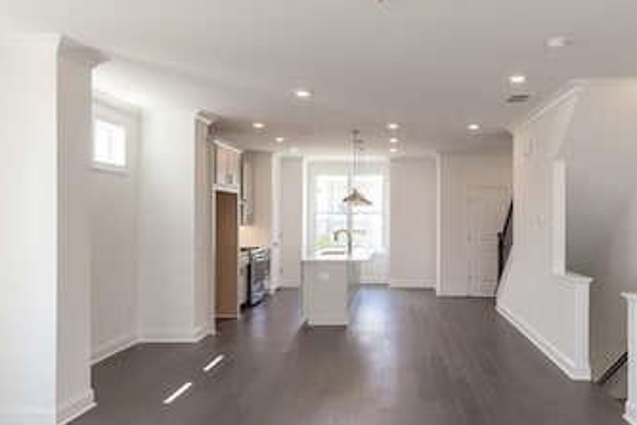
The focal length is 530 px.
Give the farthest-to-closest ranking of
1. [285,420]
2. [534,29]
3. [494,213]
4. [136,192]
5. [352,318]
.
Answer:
[494,213] > [352,318] > [136,192] > [285,420] > [534,29]

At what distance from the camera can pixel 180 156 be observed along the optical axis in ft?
21.0

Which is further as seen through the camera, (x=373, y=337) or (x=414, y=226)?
(x=414, y=226)

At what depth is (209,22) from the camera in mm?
3484

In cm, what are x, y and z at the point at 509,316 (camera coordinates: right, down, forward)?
(276, 150, 730)

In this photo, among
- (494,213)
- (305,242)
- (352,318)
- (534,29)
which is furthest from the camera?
(305,242)

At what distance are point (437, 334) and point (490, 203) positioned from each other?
397 cm

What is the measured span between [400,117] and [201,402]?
150 inches

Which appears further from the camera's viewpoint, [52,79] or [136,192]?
[136,192]

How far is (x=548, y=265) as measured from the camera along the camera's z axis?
5.55 m

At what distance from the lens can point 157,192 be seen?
6.42 meters

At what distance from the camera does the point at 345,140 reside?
8.68m

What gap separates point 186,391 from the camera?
15.6 ft

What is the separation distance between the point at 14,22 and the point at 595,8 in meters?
3.60

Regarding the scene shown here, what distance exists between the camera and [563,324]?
4981mm

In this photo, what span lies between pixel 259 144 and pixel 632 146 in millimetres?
6087

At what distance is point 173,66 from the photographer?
4.56 meters

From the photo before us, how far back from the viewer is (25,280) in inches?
161

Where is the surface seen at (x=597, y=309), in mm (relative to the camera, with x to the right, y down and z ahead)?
(3494, 1211, 6182)

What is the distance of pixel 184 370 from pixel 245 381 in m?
0.75

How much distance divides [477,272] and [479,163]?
2079 mm

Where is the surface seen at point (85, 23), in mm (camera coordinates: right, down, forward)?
(-1442, -1201, 3678)

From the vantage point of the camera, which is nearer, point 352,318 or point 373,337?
point 373,337
